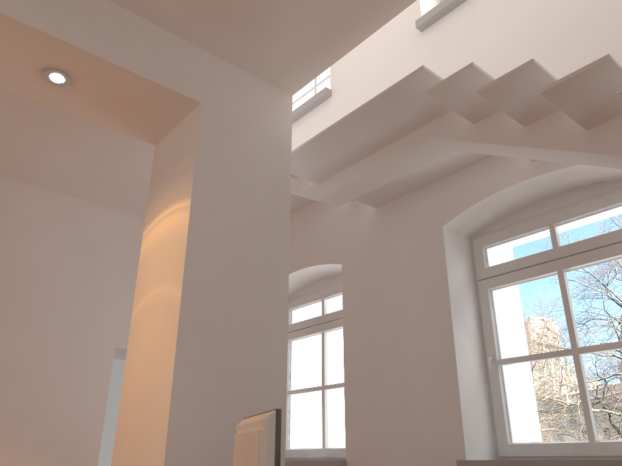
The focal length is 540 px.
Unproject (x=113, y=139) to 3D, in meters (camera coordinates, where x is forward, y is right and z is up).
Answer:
(4.37, -1.60, 0.76)

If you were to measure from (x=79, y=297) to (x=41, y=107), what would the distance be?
1.89 meters

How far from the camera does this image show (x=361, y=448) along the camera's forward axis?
410 centimetres

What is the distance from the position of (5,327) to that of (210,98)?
2860 millimetres

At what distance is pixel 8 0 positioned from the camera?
266 centimetres

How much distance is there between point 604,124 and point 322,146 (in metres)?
1.77

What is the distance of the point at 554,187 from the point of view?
369 cm

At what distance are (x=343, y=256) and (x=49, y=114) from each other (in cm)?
264

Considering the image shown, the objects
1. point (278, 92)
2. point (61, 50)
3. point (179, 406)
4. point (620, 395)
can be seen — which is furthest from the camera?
point (620, 395)

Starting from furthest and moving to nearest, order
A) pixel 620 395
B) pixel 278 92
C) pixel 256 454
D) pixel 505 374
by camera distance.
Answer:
pixel 620 395 → pixel 505 374 → pixel 278 92 → pixel 256 454

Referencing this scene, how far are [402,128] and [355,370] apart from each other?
1.99 meters

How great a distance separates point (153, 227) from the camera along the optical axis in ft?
10.9

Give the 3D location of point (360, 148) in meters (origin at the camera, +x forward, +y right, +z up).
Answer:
(3.78, 0.35, 0.59)

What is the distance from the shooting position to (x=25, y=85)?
10.3 ft

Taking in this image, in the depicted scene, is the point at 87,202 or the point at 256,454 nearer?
the point at 256,454

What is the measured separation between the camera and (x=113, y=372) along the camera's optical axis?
8.32 m

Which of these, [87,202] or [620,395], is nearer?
[620,395]

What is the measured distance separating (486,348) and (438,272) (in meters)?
0.63

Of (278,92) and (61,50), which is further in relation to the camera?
(278,92)

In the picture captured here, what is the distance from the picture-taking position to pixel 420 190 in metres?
4.32

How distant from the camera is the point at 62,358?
4801 millimetres

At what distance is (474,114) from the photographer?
3.11 m

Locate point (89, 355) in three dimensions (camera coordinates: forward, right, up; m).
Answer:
(4.96, -2.04, -1.13)
